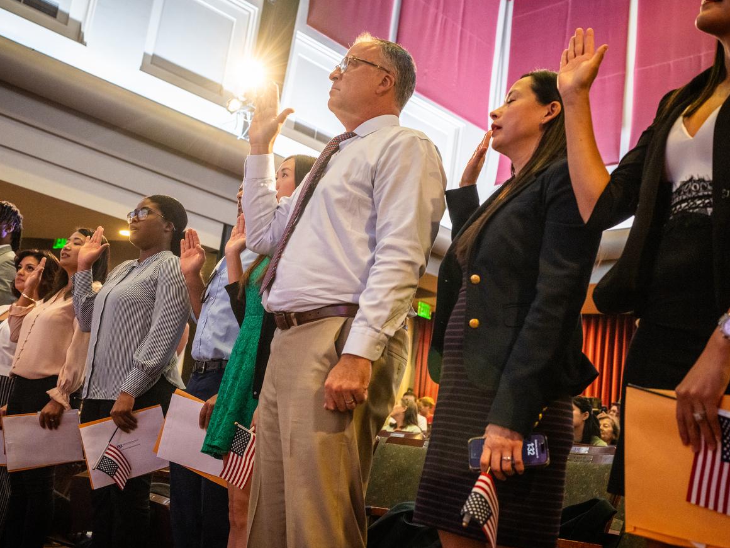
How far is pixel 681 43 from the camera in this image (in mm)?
8609

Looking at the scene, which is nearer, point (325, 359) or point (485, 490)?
point (485, 490)

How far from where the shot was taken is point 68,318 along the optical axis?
3794mm

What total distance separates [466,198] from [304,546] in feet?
3.09

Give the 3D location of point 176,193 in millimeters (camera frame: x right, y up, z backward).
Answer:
(-1789, 762, -7364)

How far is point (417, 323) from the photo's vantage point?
14015mm

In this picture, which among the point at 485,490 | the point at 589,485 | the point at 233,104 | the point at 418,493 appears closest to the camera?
the point at 485,490

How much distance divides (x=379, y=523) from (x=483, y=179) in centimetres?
800

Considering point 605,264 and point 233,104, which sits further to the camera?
point 605,264

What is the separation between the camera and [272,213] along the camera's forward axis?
7.45 feet

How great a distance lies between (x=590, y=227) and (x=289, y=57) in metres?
7.13

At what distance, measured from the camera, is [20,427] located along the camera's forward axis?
336cm

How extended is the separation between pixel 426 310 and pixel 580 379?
1044 centimetres

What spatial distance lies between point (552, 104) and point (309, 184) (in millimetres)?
654

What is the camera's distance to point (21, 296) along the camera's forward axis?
4185 mm

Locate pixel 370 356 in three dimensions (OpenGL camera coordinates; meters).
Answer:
(0.01, -0.18, -1.72)

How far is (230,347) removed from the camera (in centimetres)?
289

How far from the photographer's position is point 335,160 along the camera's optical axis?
2.09m

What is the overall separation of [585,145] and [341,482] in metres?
0.88

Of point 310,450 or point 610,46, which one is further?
point 610,46

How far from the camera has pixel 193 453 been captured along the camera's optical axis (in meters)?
2.62

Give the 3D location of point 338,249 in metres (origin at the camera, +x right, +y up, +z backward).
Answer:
(-0.07, 0.06, -1.91)

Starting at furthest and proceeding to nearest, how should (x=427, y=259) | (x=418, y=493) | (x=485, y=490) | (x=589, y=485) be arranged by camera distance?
1. (x=589, y=485)
2. (x=427, y=259)
3. (x=418, y=493)
4. (x=485, y=490)
